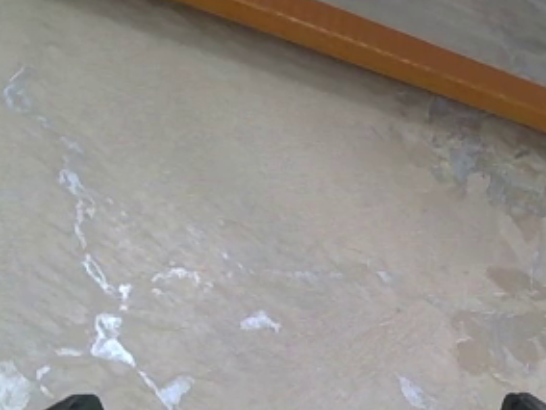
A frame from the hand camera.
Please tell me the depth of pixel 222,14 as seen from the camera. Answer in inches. Approx. 10.6 in
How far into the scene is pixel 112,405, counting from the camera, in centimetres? Approx. 22.3 cm
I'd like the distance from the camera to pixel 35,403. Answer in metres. Approx. 0.216 m
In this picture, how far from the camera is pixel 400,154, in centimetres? Approx. 29.2 cm
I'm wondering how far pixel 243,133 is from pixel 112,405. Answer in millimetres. Approx. 106 mm
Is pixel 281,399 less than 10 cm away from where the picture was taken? No
